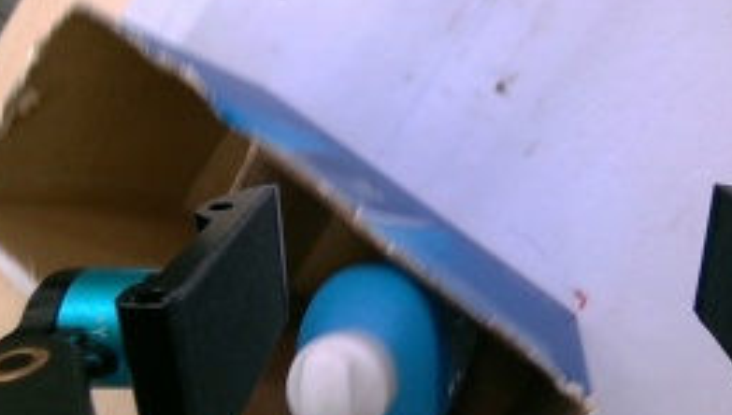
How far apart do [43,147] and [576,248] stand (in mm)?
279

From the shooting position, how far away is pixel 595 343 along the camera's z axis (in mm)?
348

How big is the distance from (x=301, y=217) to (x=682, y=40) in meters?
0.249

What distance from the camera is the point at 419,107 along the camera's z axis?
37.9 centimetres

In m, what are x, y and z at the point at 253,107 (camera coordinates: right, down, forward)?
(-0.050, -0.045, 0.282)

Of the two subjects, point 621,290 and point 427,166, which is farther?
point 427,166

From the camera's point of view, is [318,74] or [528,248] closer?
[528,248]

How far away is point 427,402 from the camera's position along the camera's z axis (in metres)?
0.212

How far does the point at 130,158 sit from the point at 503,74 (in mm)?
217

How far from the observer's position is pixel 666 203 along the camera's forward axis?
337 millimetres

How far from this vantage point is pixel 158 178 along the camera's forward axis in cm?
37.4

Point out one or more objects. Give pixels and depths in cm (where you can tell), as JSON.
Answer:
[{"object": "bottle", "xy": [371, 371], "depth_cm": 18.7}, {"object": "box", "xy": [267, 172]}]

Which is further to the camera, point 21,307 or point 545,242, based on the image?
point 21,307

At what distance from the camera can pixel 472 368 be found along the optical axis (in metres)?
0.359

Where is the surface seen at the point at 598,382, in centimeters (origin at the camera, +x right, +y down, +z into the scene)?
(13.9, 10.5, 34.7)

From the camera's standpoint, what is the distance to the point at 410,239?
0.235 metres

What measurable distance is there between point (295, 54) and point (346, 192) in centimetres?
19.5

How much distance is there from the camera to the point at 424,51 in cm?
37.7
